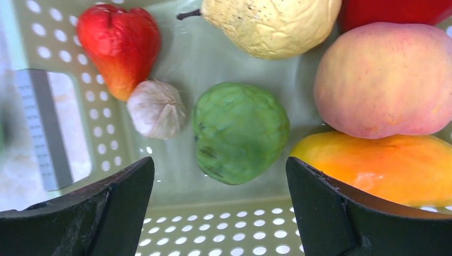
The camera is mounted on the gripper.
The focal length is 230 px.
What is wider in real life, the green fruit near (240, 130) or the garlic bulb?
(A) the green fruit
(B) the garlic bulb
(A) the green fruit
Which horizontal direction must the red fruit near (120, 48) itself travel to be centred in the picture?
(A) right
(B) left
(A) right
In terms of the image's left and right, which way does the orange mango go to reach the yellow pear?
(A) right
(B) left
(B) left
In terms of the image's left and right, which way does the green fruit near (240, 130) go to reach the red fruit near (120, 48)?
(A) left
(B) right
(A) left
For the garlic bulb to end up horizontally centred in the image, which way sideways does it need to move?
(A) left
(B) right
(B) right
